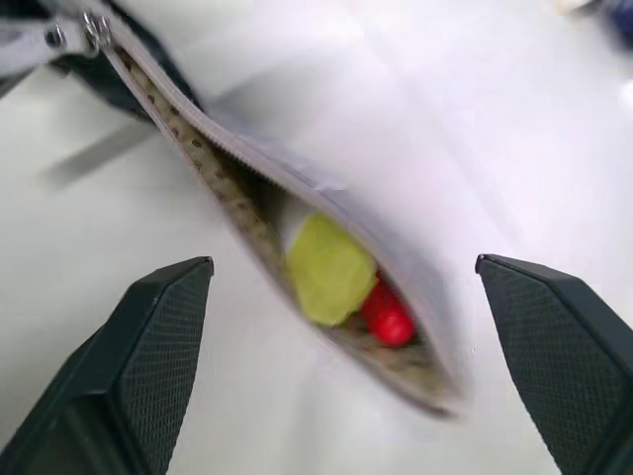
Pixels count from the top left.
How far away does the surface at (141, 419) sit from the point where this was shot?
Measured from the camera, the surface at (141, 419) is 0.06 m away.
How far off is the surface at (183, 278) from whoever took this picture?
From the lens, the surface at (183, 278) is about 0.08 m away.
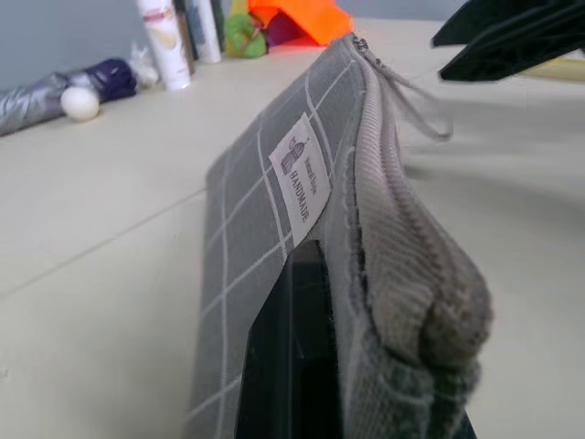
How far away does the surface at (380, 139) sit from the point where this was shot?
Measured from the camera, the surface at (380, 139) is 0.09 m away.
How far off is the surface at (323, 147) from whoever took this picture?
From the lens, the surface at (323, 147) is about 0.13 m away.
